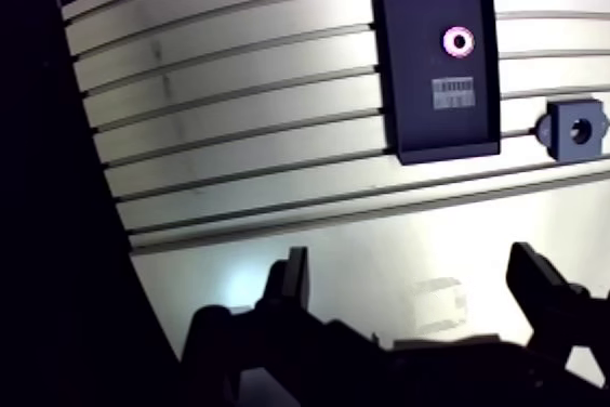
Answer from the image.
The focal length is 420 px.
- How far is the label @ <453, 91> from the tray @ <413, 107>? Tell me briefly.
- About 5 cm apart.
- Find the true width of the label @ <453, 91>. Tell me briefly.
- Something like 4 cm.
- I'd like the distance from the camera to the label @ <453, 91>. Tell me briefly.
- About 46 cm from the camera.
- So how far away from us is the housing @ <558, 146> in this picture? Tell me briefly.
- Around 47 cm.
